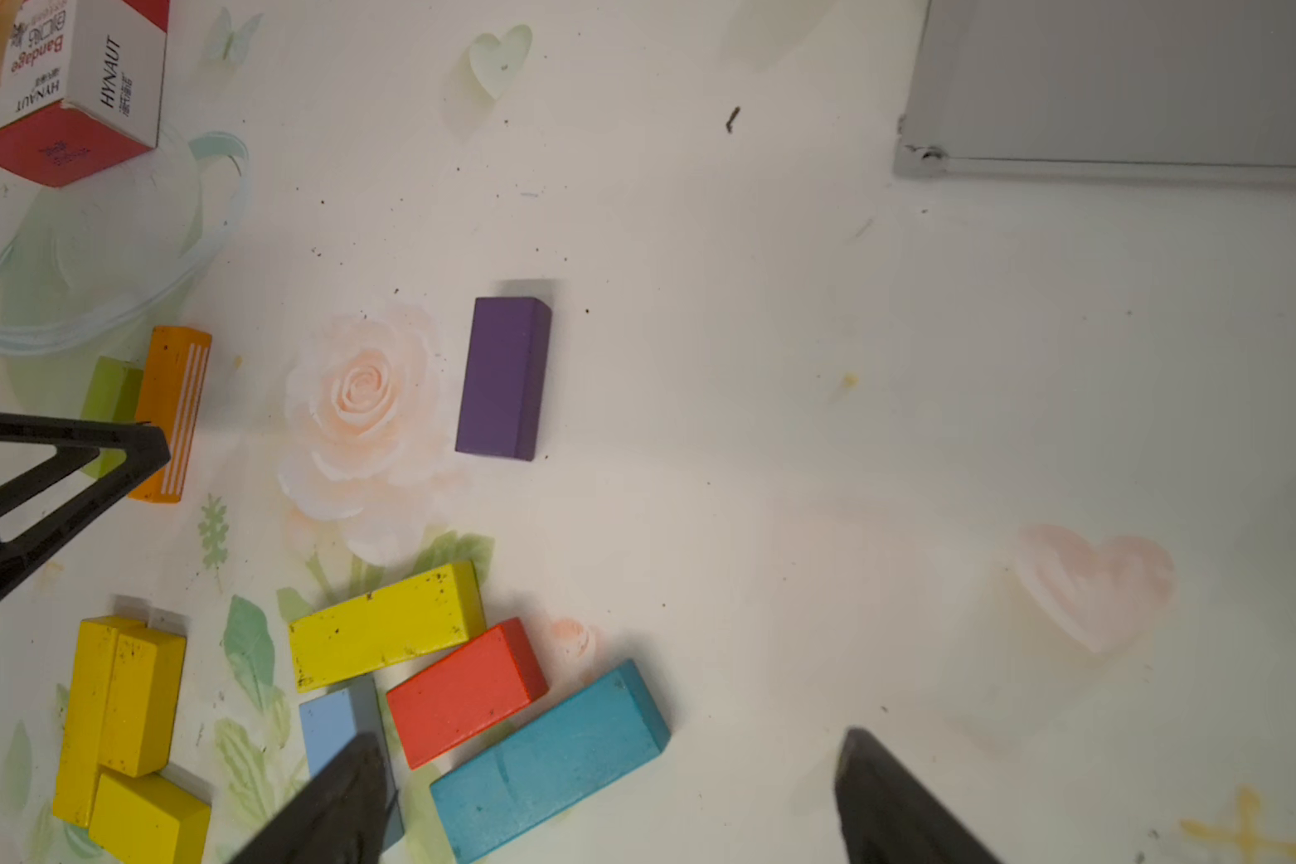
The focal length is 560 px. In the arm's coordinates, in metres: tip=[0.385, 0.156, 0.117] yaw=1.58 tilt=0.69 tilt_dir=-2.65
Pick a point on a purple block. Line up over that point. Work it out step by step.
Purple block: at (504, 378)
Spot straight below the gripper: (724, 627)
Offset right in the image ≈ -0.083 m
Offset up in the image ≈ 0.085 m
Image right, in the arm's axes = (cos(yaw), sin(yaw)) = (cos(1.58), sin(1.58)) = (-0.009, 1.000)
Image up, in the arm's axes = (-sin(yaw), cos(yaw)) = (-1.000, -0.009)
Move = offset right * image right + offset up * image up = -0.083 * (-0.009, 1.000) + 0.085 * (-1.000, -0.009) = (-0.084, -0.084) m
Goal = tip + move = (0.385, 0.156) + (-0.084, -0.084) = (0.301, 0.072) m
Length of the move = sqrt((-0.084)^2 + (-0.084)^2) = 0.119 m
Lined up before moving (within 0.02 m)? 0.119 >= 0.02, so no
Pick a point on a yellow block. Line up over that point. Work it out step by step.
Yellow block: at (421, 616)
Spot straight below the gripper: (724, 627)
Offset right in the image ≈ -0.118 m
Offset up in the image ≈ -0.003 m
Image right, in the arm's axes = (cos(yaw), sin(yaw)) = (cos(1.58), sin(1.58)) = (-0.009, 1.000)
Image up, in the arm's axes = (-sin(yaw), cos(yaw)) = (-1.000, -0.009)
Move = offset right * image right + offset up * image up = -0.118 * (-0.009, 1.000) + (-0.003) * (-1.000, -0.009) = (0.004, -0.118) m
Goal = tip + move = (0.385, 0.156) + (0.004, -0.118) = (0.389, 0.038) m
Length of the move = sqrt(0.004^2 + (-0.118)^2) = 0.118 m
Lined up before moving (within 0.02 m)? 0.118 >= 0.02, so no
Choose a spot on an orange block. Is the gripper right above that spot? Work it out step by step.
Orange block: at (178, 351)
Spot straight below the gripper: (724, 627)
Offset right in the image ≈ -0.286 m
Offset up in the image ≈ 0.114 m
Image right, in the arm's axes = (cos(yaw), sin(yaw)) = (cos(1.58), sin(1.58)) = (-0.009, 1.000)
Image up, in the arm's axes = (-sin(yaw), cos(yaw)) = (-1.000, -0.009)
Move = offset right * image right + offset up * image up = -0.286 * (-0.009, 1.000) + 0.114 * (-1.000, -0.009) = (-0.111, -0.287) m
Goal = tip + move = (0.385, 0.156) + (-0.111, -0.287) = (0.274, -0.131) m
Length of the move = sqrt((-0.111)^2 + (-0.287)^2) = 0.308 m
Lined up (within 0.02 m)? 0.308 >= 0.02, so no
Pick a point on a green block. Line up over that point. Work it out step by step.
Green block: at (118, 378)
Spot straight below the gripper: (724, 627)
Offset right in the image ≈ -0.327 m
Offset up in the image ≈ 0.102 m
Image right, in the arm's axes = (cos(yaw), sin(yaw)) = (cos(1.58), sin(1.58)) = (-0.009, 1.000)
Image up, in the arm's axes = (-sin(yaw), cos(yaw)) = (-1.000, -0.009)
Move = offset right * image right + offset up * image up = -0.327 * (-0.009, 1.000) + 0.102 * (-1.000, -0.009) = (-0.099, -0.328) m
Goal = tip + move = (0.385, 0.156) + (-0.099, -0.328) = (0.286, -0.172) m
Length of the move = sqrt((-0.099)^2 + (-0.328)^2) = 0.343 m
Lined up before moving (within 0.02 m)? 0.343 >= 0.02, so no
